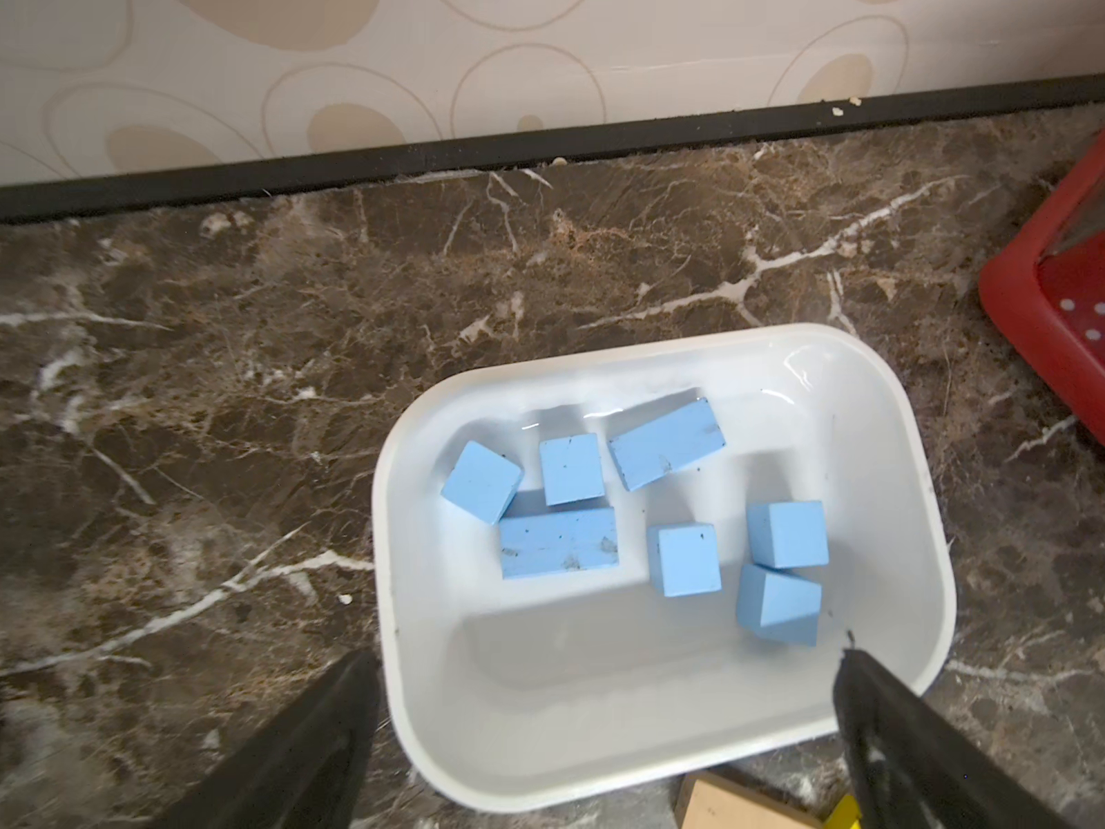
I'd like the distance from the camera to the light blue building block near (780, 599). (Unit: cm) It's roughly 23.0 centimetres from the lens.
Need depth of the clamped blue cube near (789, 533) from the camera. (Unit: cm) Estimated at 23.6 centimetres.
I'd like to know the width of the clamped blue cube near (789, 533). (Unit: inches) I'd estimate 1.5 inches.
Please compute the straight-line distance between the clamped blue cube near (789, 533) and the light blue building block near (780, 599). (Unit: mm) About 31 millimetres apart.
